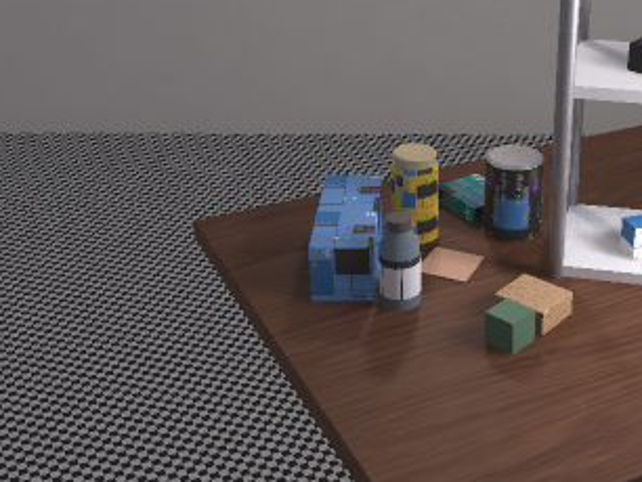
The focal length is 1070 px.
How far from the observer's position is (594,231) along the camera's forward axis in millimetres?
1346

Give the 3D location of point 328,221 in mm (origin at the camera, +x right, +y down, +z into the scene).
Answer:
(9, -24, 1283)

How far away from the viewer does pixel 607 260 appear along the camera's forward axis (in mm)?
1278

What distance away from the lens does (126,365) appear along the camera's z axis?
2.59 meters

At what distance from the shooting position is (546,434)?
1020mm

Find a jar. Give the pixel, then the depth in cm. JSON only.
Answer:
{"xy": [416, 187], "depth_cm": 132.0}

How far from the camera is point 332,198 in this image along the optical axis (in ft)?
4.39

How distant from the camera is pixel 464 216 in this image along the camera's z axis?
142.6 cm

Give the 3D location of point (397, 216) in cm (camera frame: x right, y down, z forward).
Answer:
(8.6, -2.7, 120.2)

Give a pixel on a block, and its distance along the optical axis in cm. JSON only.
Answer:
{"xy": [510, 325], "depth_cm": 112.6}

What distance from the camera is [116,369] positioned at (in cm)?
257.9

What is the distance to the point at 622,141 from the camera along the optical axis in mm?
1631
